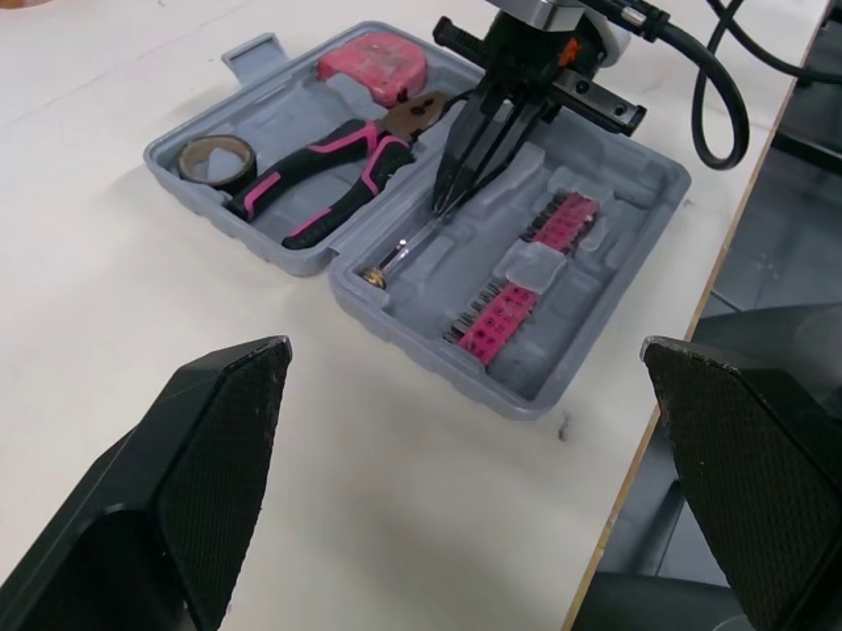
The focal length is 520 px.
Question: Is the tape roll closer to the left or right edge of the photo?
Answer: left

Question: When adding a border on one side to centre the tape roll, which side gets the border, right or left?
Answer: left

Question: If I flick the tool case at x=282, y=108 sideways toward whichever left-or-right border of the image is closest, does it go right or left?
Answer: left

